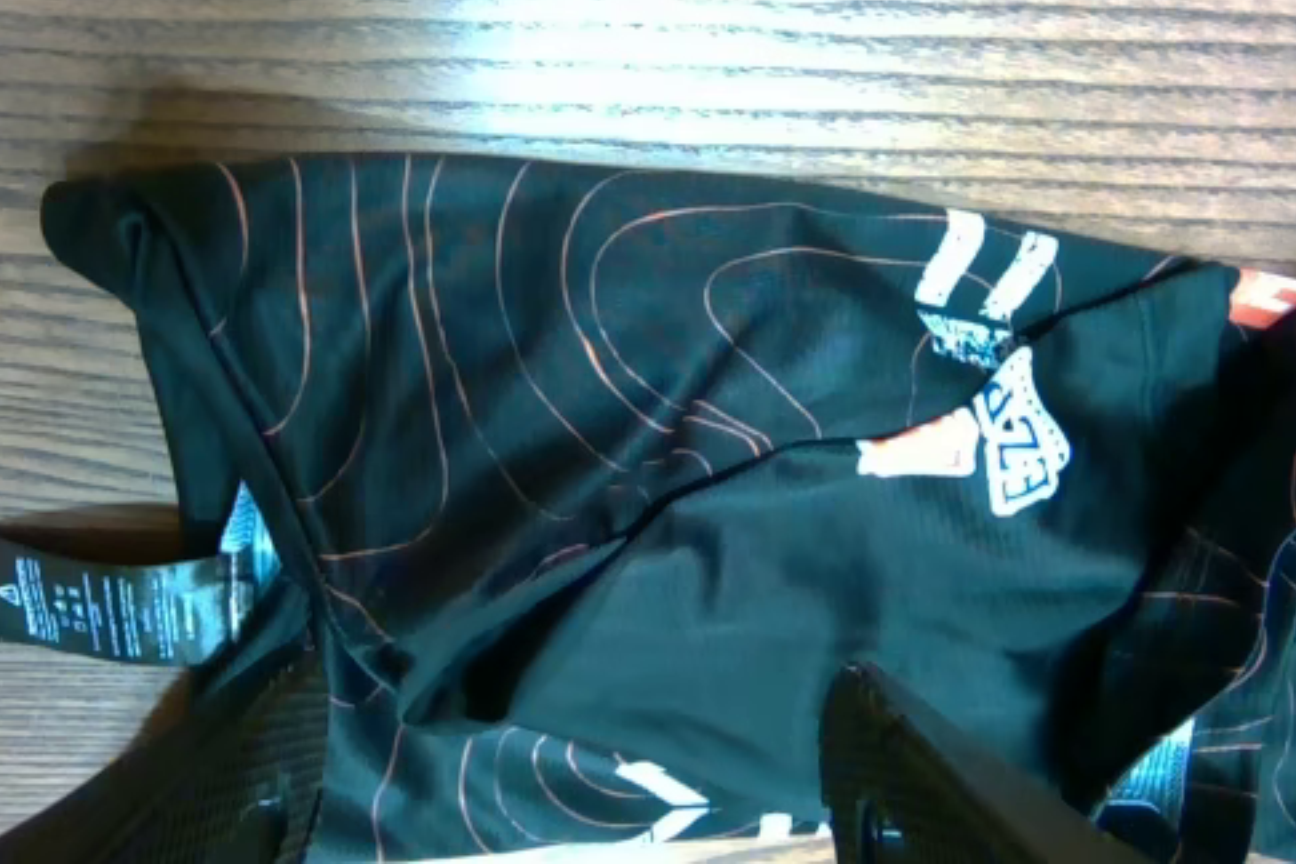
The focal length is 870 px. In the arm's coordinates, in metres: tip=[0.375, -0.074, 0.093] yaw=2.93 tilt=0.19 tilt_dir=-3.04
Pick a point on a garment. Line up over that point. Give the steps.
Garment: at (553, 382)
Spot straight below the gripper: (504, 409)
Gap right in the image ≈ 0.009 m
Gap up in the image ≈ 0.005 m
Image right, in the arm's axes = (cos(yaw), sin(yaw)) = (cos(2.93), sin(2.93)) = (-0.978, 0.210)
Image up, in the arm's axes = (-sin(yaw), cos(yaw)) = (-0.210, -0.978)
Move = gap right × image right + gap up × image up = 0.009 × (-0.978, 0.210) + 0.005 × (-0.210, -0.978) = (-0.010, -0.003) m
New position = tip + move = (0.375, -0.074) + (-0.010, -0.003) = (0.365, -0.077) m
Length of the move = √((-0.010)² + (-0.003)²) = 0.010 m
Lined up to begin with (within 0.02 m)? 0.010 < 0.02, so yes
